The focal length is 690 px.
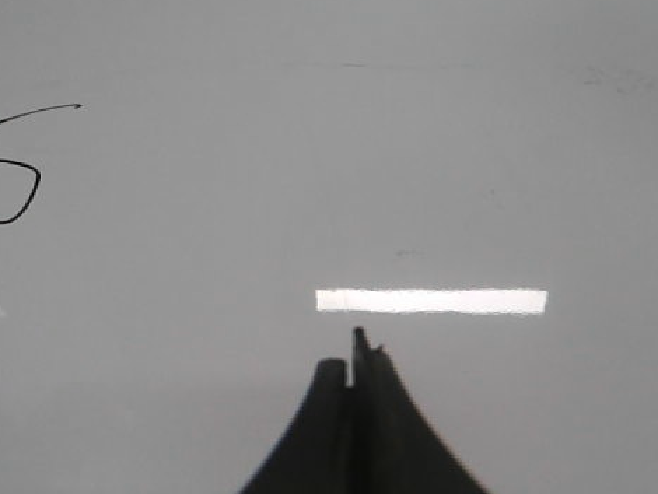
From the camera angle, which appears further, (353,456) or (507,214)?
(507,214)

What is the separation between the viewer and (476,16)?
35.1 cm

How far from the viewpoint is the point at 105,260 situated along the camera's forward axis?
34.6cm

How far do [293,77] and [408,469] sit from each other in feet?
0.974

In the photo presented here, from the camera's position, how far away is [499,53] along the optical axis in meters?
0.348

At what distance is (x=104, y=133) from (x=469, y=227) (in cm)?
19.1

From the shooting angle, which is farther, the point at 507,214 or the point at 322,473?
the point at 507,214

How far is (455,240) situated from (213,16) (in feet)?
0.563

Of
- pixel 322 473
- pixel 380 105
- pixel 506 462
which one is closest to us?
pixel 322 473

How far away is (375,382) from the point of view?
0.334ft

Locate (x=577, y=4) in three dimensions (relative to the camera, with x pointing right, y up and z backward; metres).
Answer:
(0.128, 0.124, -0.349)

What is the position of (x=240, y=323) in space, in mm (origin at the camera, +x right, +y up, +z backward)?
(-43, -37, -337)

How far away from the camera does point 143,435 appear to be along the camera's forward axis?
33.3cm

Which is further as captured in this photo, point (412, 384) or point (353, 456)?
point (412, 384)

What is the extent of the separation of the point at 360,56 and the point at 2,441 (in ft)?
0.841

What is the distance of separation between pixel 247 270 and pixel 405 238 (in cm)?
7.9

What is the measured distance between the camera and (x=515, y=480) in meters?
0.318

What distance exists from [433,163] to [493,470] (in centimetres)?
14.8

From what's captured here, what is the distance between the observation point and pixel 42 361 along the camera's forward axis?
1.119 ft

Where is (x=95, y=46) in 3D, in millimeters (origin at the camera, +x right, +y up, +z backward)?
(-122, 105, -362)

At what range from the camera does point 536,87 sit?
344 millimetres

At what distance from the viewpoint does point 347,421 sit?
9.2 cm

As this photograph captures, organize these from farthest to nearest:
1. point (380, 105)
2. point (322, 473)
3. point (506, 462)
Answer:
point (380, 105)
point (506, 462)
point (322, 473)
